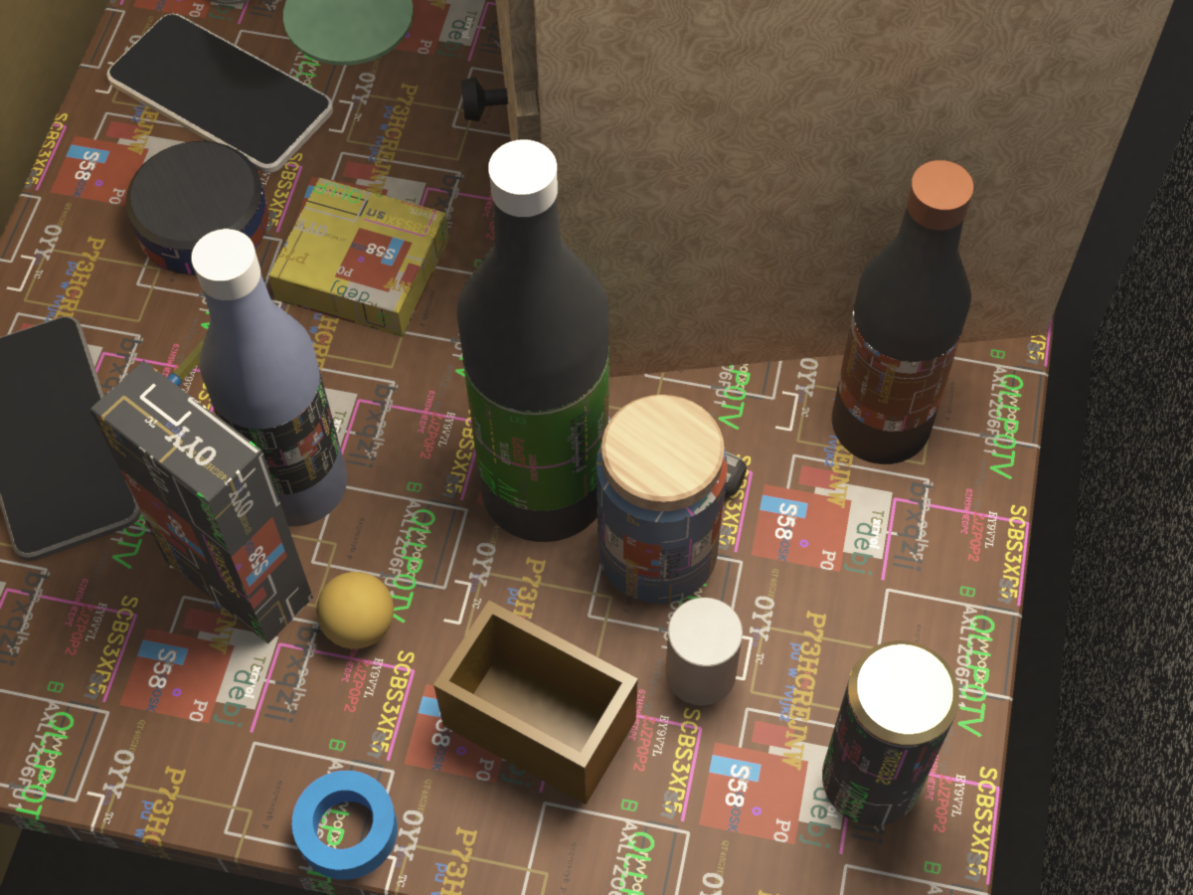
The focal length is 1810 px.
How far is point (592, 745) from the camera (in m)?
0.927
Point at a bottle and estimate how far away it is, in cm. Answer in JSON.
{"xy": [535, 358], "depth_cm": 88.3}
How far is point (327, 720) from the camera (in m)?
0.999
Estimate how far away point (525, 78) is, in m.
0.890
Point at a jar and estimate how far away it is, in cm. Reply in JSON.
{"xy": [660, 498], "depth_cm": 92.2}
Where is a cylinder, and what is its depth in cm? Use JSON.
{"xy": [703, 650], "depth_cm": 95.5}
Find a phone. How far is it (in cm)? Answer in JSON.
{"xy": [220, 91], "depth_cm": 120.6}
